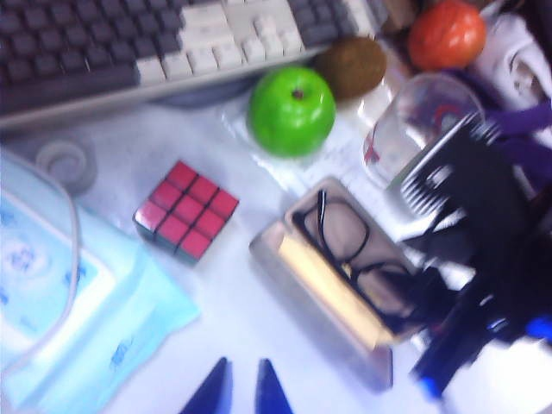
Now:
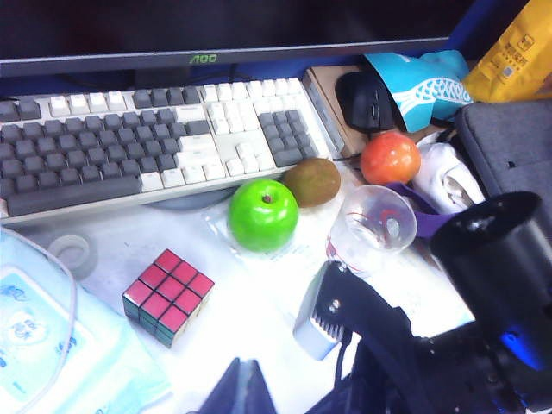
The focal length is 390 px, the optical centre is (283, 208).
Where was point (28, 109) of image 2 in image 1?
out of view
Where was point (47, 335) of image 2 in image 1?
[49, 265]
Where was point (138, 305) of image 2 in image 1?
[152, 230]
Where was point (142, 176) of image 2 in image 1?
[139, 64]
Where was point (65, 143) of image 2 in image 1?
[35, 21]
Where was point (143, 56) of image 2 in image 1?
out of view
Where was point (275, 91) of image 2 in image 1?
out of view
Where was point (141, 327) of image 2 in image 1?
[157, 248]
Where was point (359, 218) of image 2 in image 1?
[408, 116]
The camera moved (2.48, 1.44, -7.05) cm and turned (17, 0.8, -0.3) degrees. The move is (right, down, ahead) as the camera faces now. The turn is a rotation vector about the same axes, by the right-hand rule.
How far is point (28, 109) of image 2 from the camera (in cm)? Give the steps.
In image 1: out of view, so can't triangulate
Estimated depth: about 40.6 cm
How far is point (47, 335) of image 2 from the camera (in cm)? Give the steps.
In image 1: (49, 265)
Lens distortion: small
Without the rotation = (49, 265) rotated by (-17, -0.8, 0.3) degrees = (18, 392)
Parallax in y = 392 - 335 = 57 px
Pixels from centre = 392 - 208 = 184 px
Depth = (focal length * move down - pixels from centre * move ahead) / parallax = (390 * 1.44 - 184 * (-7.05)) / 57 = (561.6 - (-1297.2)) / 57 = 1858.8 / 57 = 32.6 cm
